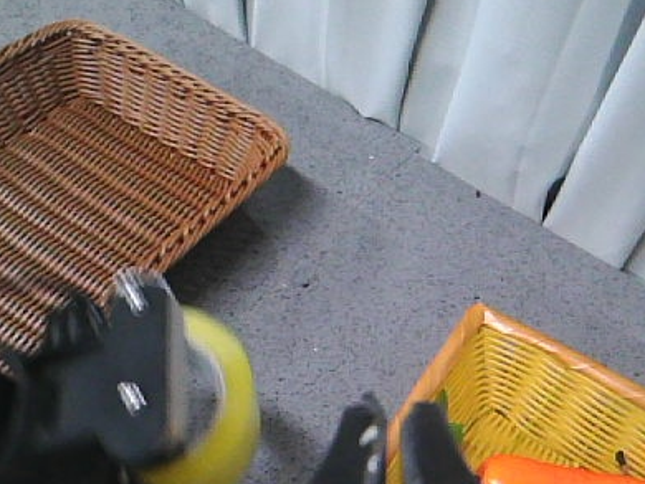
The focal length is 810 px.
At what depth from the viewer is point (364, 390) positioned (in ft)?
1.859

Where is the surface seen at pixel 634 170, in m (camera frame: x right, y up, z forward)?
(0.235, 0.054, 0.596)

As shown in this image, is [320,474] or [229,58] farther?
[229,58]

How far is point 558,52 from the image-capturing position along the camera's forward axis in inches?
22.26

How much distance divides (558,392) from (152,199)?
0.336 meters

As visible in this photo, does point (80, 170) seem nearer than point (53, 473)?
No

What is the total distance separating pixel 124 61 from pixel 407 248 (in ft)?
0.904

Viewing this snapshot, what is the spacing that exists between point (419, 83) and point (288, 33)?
5.34 inches

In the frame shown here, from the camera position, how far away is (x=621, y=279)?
65.9 cm

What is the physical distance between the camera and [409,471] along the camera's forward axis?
9.0 cm

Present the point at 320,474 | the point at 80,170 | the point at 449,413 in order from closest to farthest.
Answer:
the point at 320,474
the point at 449,413
the point at 80,170

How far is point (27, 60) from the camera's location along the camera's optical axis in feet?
2.186

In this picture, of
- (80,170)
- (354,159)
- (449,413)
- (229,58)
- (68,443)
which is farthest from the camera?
(229,58)

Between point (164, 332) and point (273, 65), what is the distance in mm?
530

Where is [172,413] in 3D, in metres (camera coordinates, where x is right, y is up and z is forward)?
(-0.051, -0.059, 0.282)

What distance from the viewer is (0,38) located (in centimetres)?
76.6

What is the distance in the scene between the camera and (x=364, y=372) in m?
0.577

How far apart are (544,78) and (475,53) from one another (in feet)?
0.193

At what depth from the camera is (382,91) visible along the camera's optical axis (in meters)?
0.726

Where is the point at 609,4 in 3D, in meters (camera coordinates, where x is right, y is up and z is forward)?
(0.192, 0.160, 0.531)

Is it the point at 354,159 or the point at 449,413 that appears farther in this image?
the point at 354,159

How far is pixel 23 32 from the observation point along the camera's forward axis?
0.778m

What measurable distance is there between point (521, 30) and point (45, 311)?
15.02 inches
